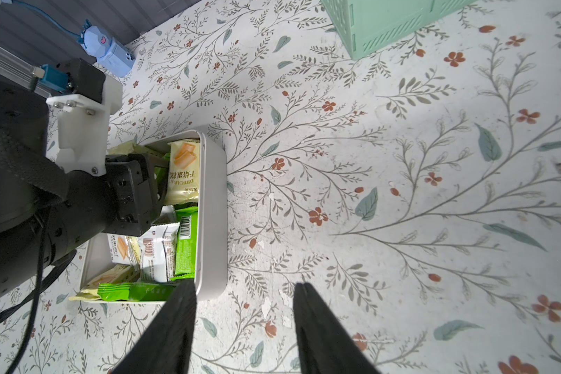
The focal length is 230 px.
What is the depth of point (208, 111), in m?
0.389
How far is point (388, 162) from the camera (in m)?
0.241
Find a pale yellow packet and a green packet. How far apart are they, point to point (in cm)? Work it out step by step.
Pale yellow packet: pixel (186, 150), depth ≈ 29.5 cm
Green packet: pixel (135, 292), depth ≈ 24.4 cm
Offset across the image ≈ 14.6 cm
Depth offset = 29.5 - 24.4 = 5.1 cm
Total distance = √(offset across the image² + depth offset²) = √(14.6² + 5.1²) = 15.5 cm
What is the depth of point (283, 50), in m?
0.360
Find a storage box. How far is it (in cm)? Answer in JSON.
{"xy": [211, 274], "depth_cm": 24.9}
